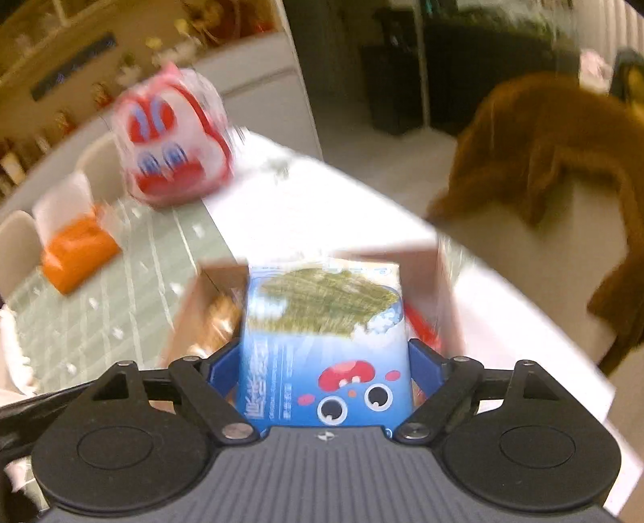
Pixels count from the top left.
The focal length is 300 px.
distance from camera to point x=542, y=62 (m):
0.947
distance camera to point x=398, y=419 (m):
0.103
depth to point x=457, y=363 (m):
0.086
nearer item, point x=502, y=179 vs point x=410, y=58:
point x=502, y=179
